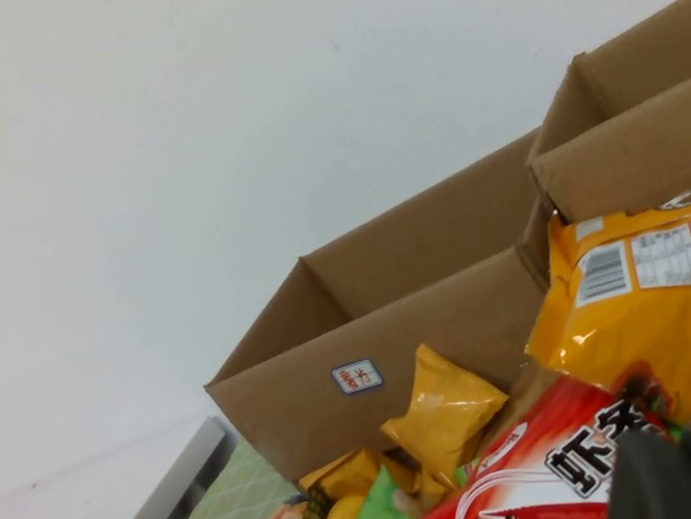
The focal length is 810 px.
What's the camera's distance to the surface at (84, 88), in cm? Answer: 83.4 cm.
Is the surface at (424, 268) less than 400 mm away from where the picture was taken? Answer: No.
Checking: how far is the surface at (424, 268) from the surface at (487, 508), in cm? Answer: 41.7 cm.
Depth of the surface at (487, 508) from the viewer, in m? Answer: 0.379 m.
